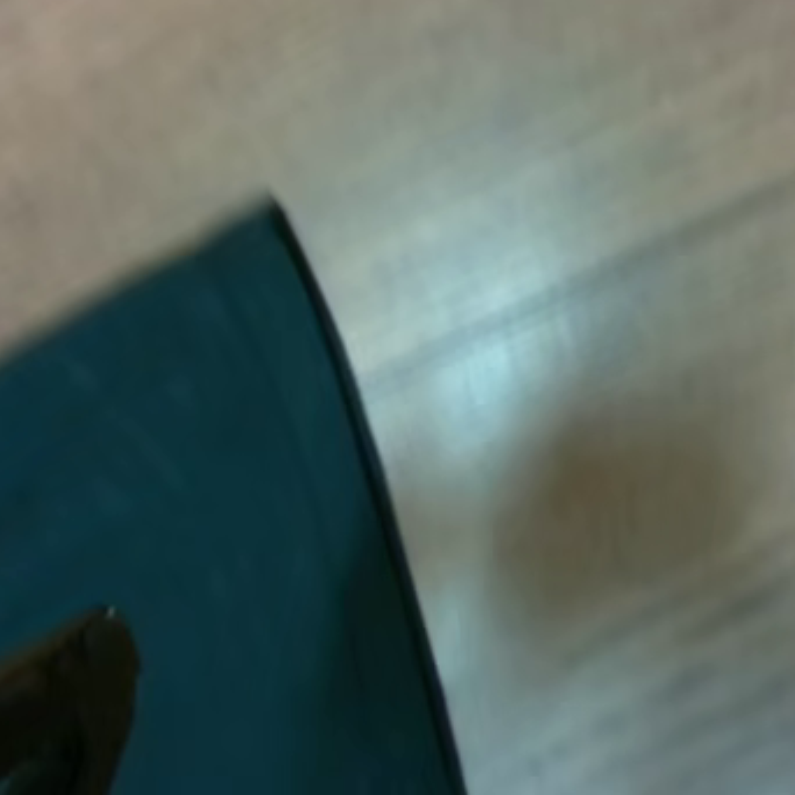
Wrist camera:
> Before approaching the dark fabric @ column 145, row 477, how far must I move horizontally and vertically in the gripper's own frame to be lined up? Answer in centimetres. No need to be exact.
Left by 10 cm; down by 4 cm
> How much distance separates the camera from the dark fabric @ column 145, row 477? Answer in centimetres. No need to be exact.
21 cm
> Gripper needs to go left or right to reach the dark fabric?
Left
